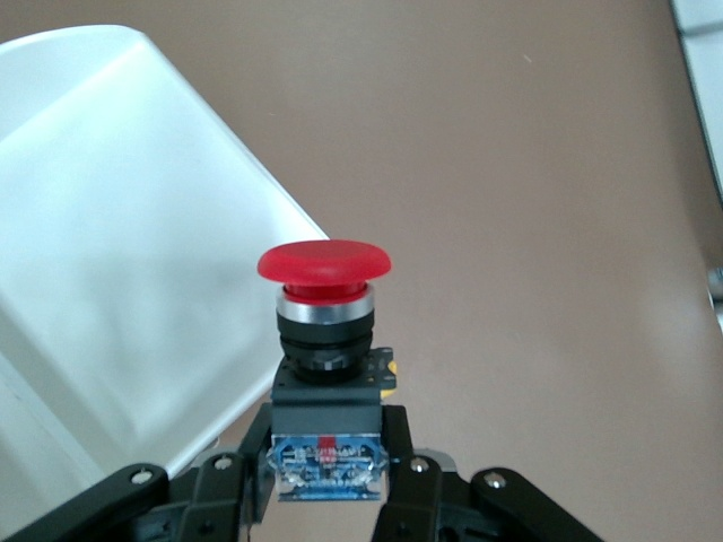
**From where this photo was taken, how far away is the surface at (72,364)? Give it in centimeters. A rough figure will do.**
approximately 31 cm

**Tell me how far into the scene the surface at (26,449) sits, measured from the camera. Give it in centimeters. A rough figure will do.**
approximately 29 cm

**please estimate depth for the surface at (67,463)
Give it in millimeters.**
approximately 297 mm

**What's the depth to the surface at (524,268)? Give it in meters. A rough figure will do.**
approximately 0.47 m

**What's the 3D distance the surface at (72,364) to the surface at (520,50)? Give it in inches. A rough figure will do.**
approximately 21 in

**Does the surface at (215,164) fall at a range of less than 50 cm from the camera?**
yes

